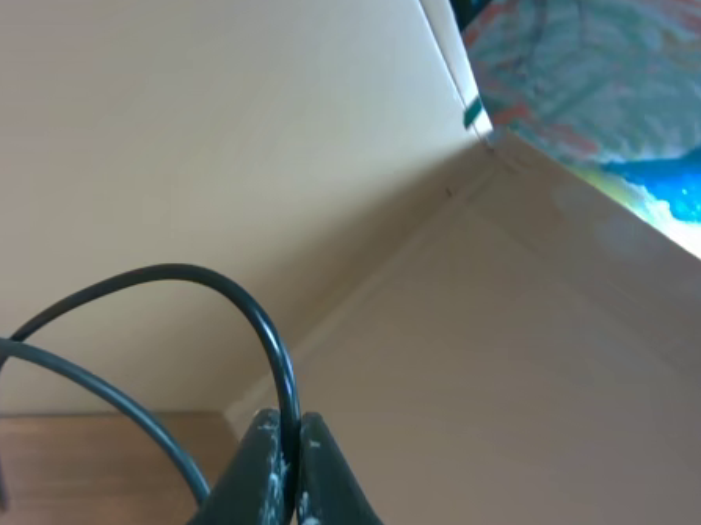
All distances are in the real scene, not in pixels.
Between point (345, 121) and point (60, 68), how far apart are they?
0.325 metres

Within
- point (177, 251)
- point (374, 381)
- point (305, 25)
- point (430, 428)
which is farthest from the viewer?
point (374, 381)

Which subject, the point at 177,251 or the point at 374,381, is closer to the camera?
the point at 177,251

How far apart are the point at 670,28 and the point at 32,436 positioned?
132.4 cm

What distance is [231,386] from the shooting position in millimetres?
958

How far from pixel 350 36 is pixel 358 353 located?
1.848ft

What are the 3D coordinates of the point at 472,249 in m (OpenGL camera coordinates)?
(0.197, 0.021, -0.859)

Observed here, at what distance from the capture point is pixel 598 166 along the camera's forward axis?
1112 mm

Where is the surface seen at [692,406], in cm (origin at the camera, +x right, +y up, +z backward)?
(42.6, -18.1, -68.6)

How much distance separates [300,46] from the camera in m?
0.487

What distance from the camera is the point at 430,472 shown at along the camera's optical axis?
819mm

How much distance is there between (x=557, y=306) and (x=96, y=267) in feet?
2.084

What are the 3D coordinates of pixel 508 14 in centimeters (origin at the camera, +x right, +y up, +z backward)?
(36.5, 57.6, -121.6)

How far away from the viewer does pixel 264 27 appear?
45.0 cm

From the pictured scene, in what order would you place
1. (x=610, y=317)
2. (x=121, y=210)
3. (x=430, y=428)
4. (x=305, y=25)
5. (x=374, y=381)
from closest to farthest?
(x=305, y=25) < (x=121, y=210) < (x=610, y=317) < (x=430, y=428) < (x=374, y=381)

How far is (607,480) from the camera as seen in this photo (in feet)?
2.344

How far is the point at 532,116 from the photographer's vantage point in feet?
3.901

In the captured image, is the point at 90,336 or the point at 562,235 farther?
the point at 562,235

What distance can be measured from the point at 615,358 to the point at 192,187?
60.5cm

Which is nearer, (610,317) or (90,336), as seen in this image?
(90,336)

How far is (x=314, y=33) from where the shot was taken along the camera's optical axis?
19.11 inches

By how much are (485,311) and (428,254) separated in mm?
136

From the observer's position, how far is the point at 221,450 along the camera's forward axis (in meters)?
0.953
